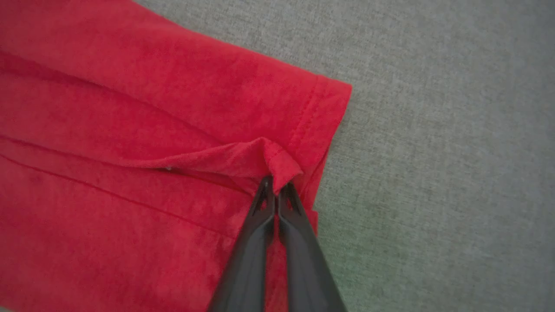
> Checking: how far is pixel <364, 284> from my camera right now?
Maybe 103 mm.
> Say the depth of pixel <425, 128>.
116 mm, roughly.
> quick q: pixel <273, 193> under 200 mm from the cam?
Yes
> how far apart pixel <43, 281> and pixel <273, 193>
They're about 107 mm apart.
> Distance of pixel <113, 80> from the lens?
It's 93 mm away.
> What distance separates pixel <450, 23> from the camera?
That's 134 mm.
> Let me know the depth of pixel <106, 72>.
Close to 92 mm.
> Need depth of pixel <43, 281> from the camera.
It's about 86 mm away.
